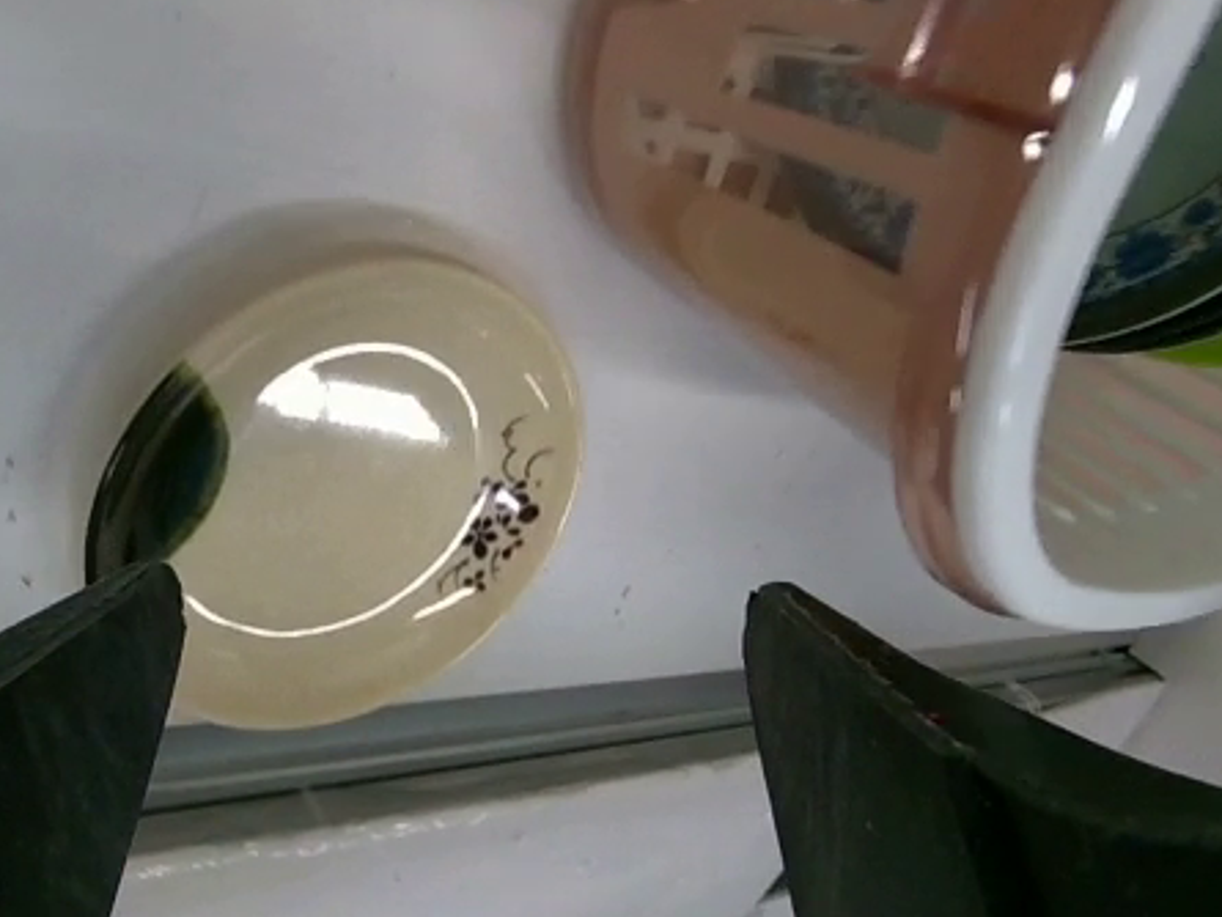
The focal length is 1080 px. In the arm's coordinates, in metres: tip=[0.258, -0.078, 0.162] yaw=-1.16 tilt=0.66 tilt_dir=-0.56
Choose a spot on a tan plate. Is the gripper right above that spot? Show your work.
Tan plate: at (394, 413)
Spot straight below the gripper: (143, 271)
Gap right in the image: about 0.063 m
Gap up in the image: about -0.054 m
Image right, in the arm's axes = (cos(yaw), sin(yaw)) = (cos(-1.16), sin(-1.16)) = (0.399, -0.917)
Image up, in the arm's axes = (-sin(yaw), cos(yaw)) = (0.917, 0.399)
Move = gap right * image right + gap up * image up = 0.063 * (0.399, -0.917) + (-0.054) * (0.917, 0.399) = (-0.024, -0.079) m
Goal = tip + move = (0.258, -0.078) + (-0.024, -0.079) = (0.234, -0.157) m
Length of the move = sqrt((-0.024)^2 + (-0.079)^2) = 0.083 m
Lined up (within 0.02 m)? 0.083 >= 0.02, so no
